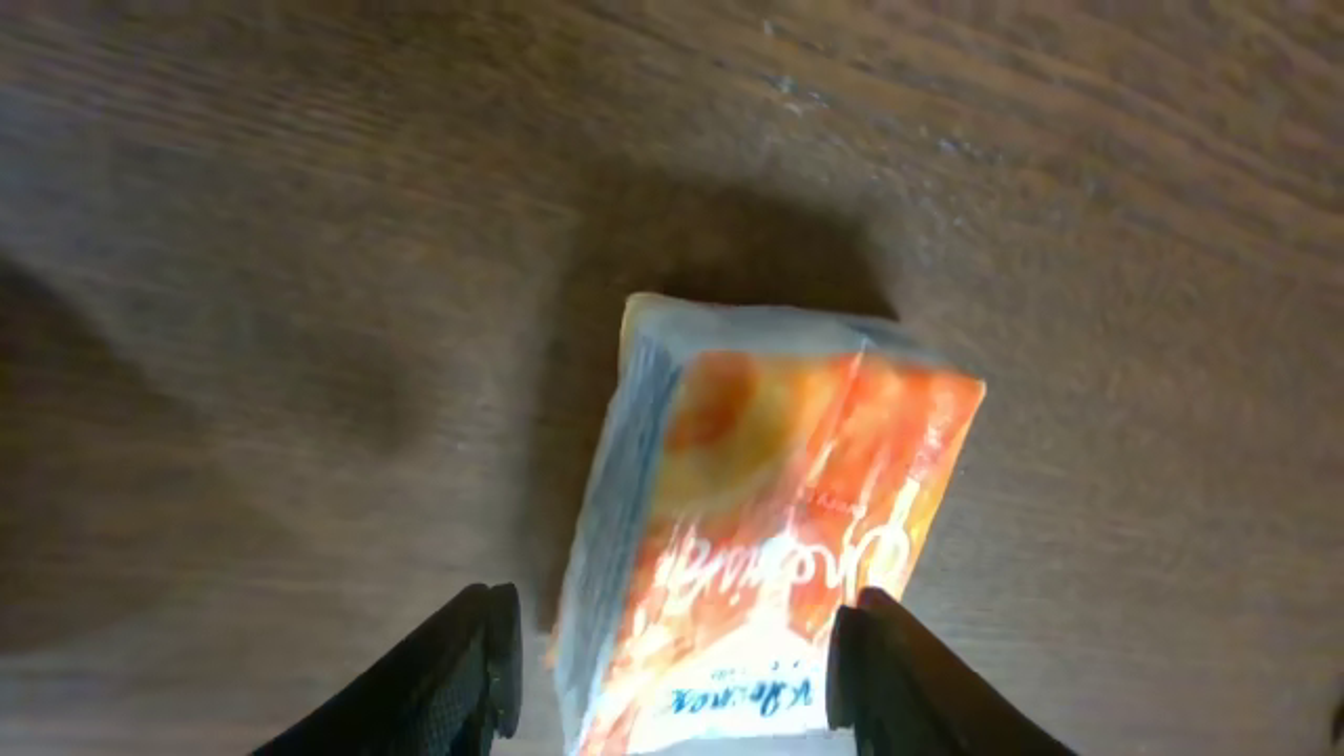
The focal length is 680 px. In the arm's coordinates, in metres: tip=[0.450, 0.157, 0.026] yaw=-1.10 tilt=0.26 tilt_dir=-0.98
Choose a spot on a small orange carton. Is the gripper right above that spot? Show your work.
Small orange carton: pixel (788, 523)
Where the gripper would land: (662, 620)
Gap right in the image ≈ 0.019 m
Gap up in the image ≈ 0.011 m
Image right, in the arm's axes = (cos(yaw), sin(yaw)) = (cos(-1.10), sin(-1.10)) = (0.454, -0.891)
Image up, in the arm's axes = (-sin(yaw), cos(yaw)) = (0.891, 0.454)
Move = gap right × image right + gap up × image up = 0.019 × (0.454, -0.891) + 0.011 × (0.891, 0.454) = (0.018, -0.012) m
Goal = tip + move = (0.450, 0.157) + (0.018, -0.012) = (0.468, 0.145) m
Distance to move = √(0.018² + (-0.012)²) = 0.022 m
Lined up (within 0.02 m)? 0.022 ≥ 0.02, so no
